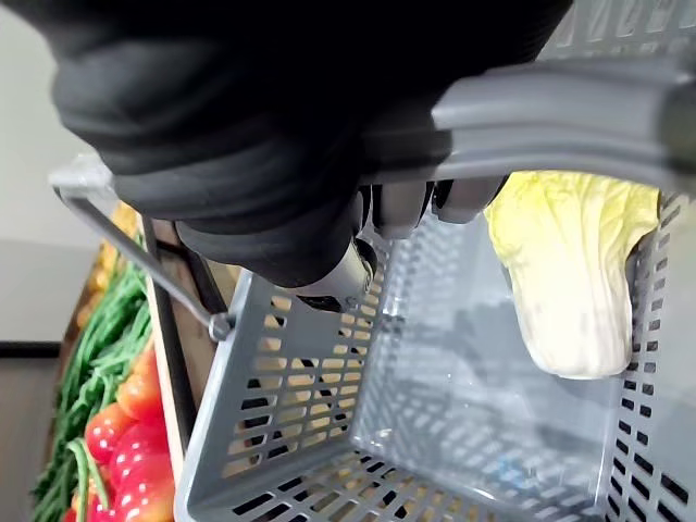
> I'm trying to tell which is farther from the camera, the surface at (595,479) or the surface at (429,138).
The surface at (595,479), it's more distant.
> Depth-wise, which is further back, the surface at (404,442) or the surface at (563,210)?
I'd go with the surface at (404,442).
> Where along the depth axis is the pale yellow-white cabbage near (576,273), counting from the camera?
It's roughly 216 mm from the lens.
